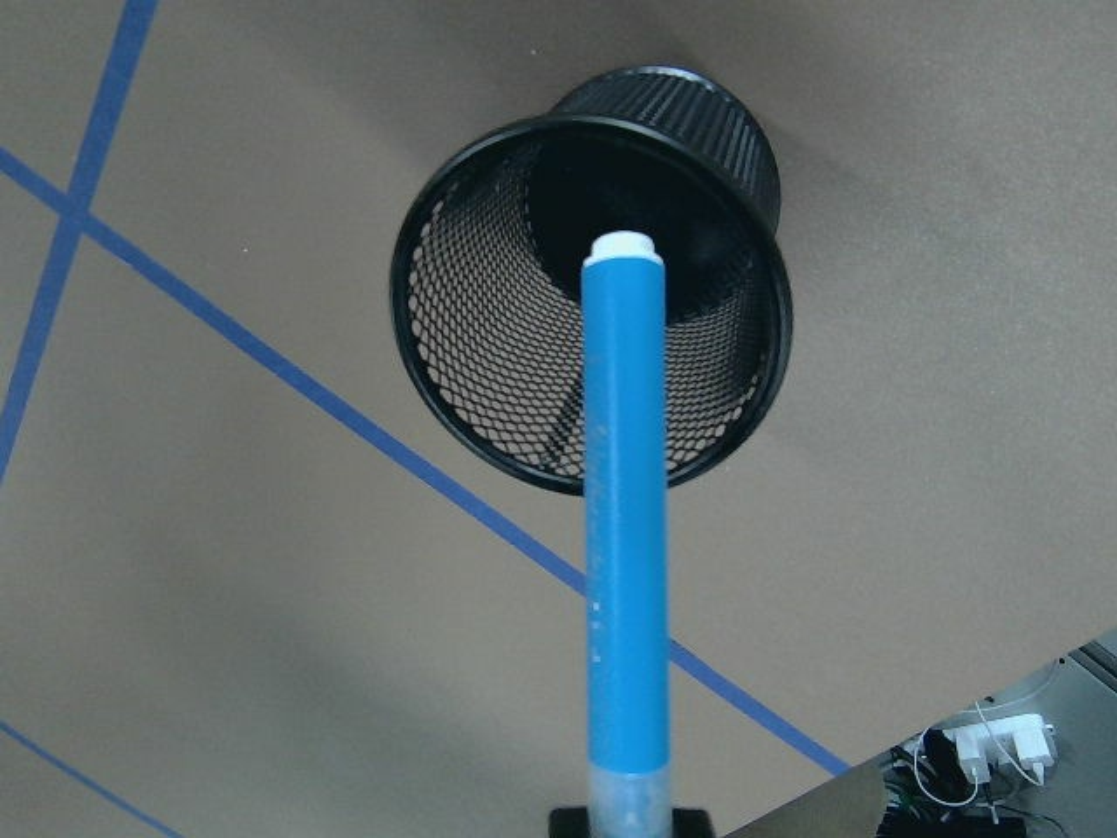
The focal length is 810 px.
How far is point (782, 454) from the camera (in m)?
0.293
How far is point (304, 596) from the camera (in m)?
0.398
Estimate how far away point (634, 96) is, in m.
0.198
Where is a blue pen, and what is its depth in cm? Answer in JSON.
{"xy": [627, 522], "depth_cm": 13.8}
